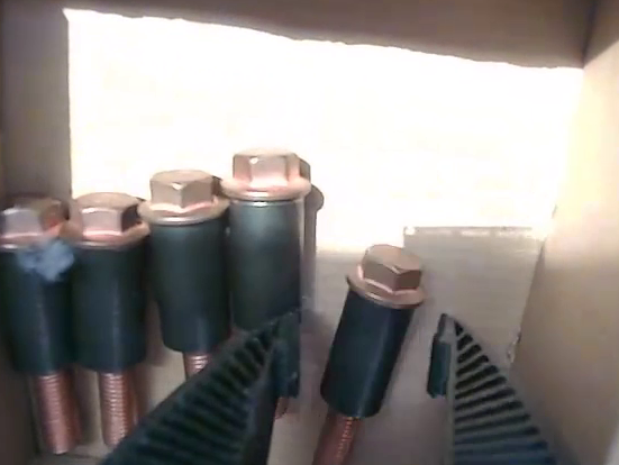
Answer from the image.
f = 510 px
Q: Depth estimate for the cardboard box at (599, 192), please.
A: It's 10.9 cm away.
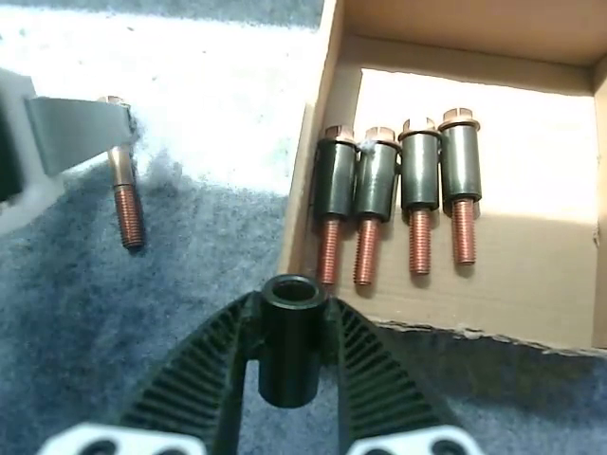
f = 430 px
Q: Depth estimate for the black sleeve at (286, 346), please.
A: It's 12.1 cm away.
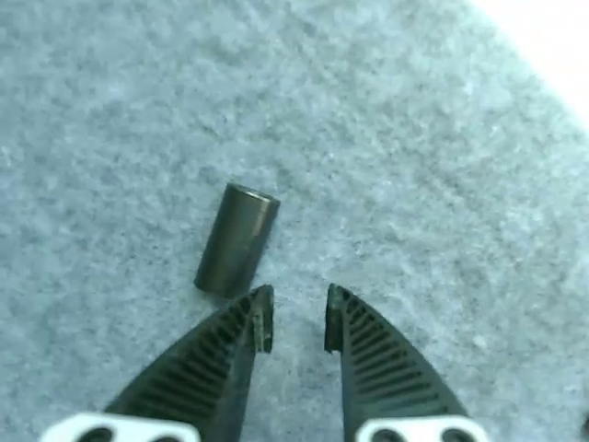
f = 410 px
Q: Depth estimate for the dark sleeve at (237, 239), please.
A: It's 12.4 cm away.
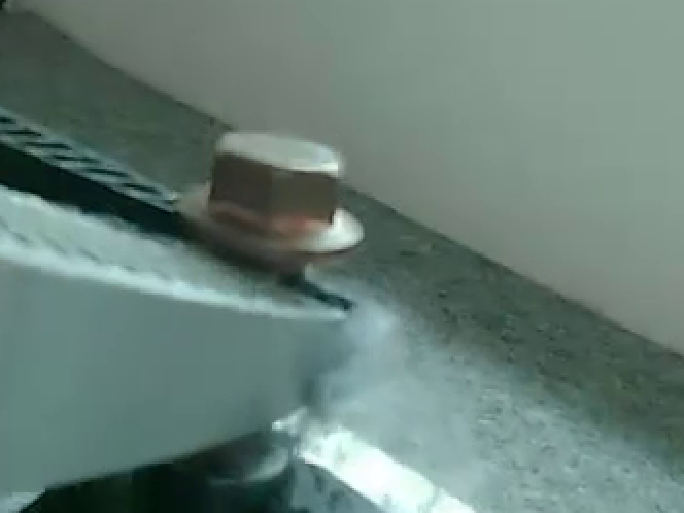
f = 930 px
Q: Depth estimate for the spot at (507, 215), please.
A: It's 52.2 cm away.
